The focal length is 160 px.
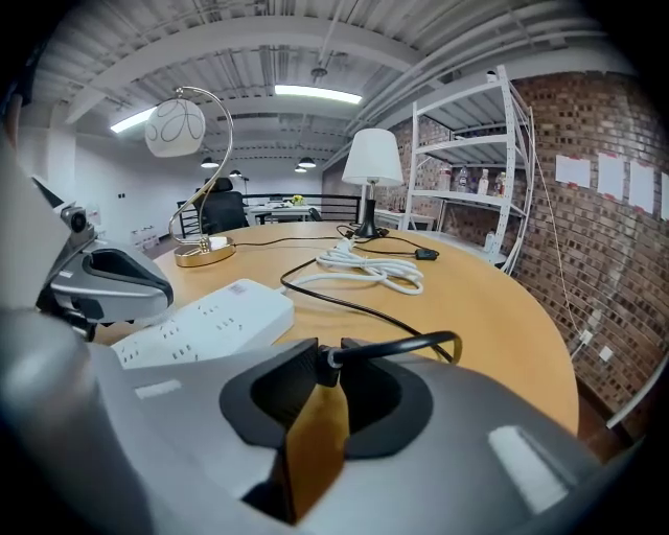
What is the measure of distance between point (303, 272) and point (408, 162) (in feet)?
8.276

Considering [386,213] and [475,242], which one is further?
[386,213]

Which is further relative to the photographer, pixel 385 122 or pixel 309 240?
pixel 385 122

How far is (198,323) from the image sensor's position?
0.350 feet

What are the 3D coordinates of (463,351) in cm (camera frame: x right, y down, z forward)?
(13.2, 9.0, 12.1)

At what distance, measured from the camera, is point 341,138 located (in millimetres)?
3526

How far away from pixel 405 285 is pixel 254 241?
0.414 m

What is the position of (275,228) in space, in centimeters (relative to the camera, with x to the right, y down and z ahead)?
(-24.9, -14.7, 63.7)

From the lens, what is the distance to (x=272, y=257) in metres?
0.330

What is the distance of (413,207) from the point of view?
6.699 feet

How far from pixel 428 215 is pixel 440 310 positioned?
2.067 m

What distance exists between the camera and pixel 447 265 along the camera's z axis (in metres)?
0.332

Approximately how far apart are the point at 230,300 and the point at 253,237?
39.6cm

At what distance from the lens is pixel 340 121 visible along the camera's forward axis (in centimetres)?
267.7

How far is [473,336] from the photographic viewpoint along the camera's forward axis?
136 millimetres

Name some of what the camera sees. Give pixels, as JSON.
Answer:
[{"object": "black plug", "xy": [328, 371]}]

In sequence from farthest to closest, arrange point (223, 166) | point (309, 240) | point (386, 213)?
point (386, 213), point (309, 240), point (223, 166)

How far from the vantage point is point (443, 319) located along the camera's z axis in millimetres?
168
